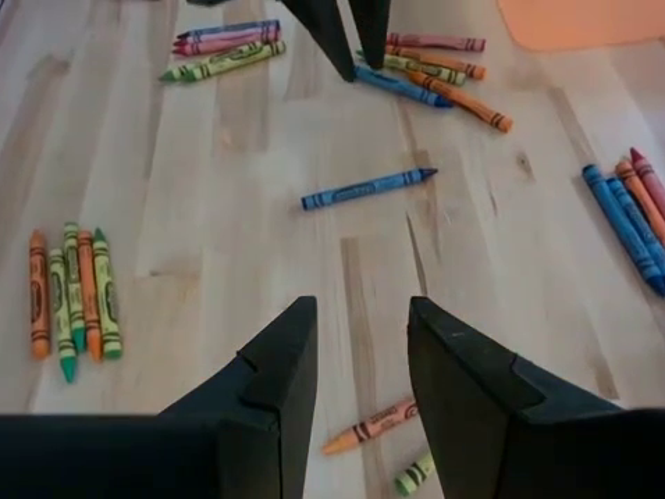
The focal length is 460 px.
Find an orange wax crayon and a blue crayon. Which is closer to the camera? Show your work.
Orange wax crayon: pixel (495, 118), depth ≈ 31.4 cm
Blue crayon: pixel (632, 243), depth ≈ 25.9 cm
Compare the depths: 25.9 < 31.4
Closer: blue crayon
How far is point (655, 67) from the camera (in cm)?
33.5
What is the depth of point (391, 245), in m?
0.278
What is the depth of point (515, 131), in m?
0.315
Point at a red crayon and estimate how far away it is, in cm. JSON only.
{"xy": [657, 192], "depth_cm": 27.3}
